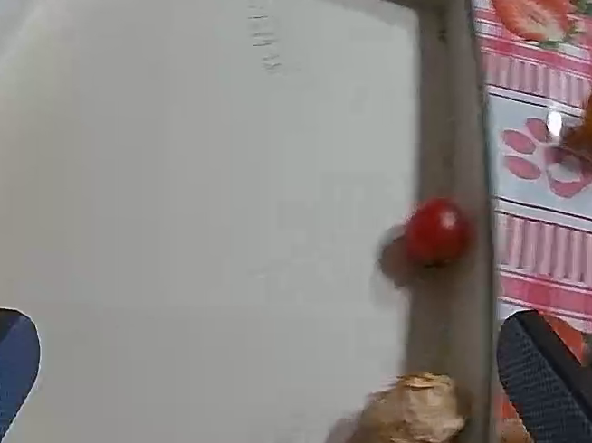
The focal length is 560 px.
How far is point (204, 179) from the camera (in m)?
0.210
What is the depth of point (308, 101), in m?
0.239
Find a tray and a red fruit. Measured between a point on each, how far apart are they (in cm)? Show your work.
Tray: at (473, 95), depth ≈ 21.2 cm
Red fruit: at (435, 230), depth ≈ 18.4 cm
Gap across the image ≈ 5.6 cm
Depth gap = 21.2 − 18.4 = 2.8 cm
Distance = √(gap across the image² + depth gap²) = √(5.6² + 2.8²) = 6.3 cm
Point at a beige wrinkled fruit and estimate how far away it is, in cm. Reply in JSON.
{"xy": [416, 418], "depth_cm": 13.9}
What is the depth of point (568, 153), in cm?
22.9
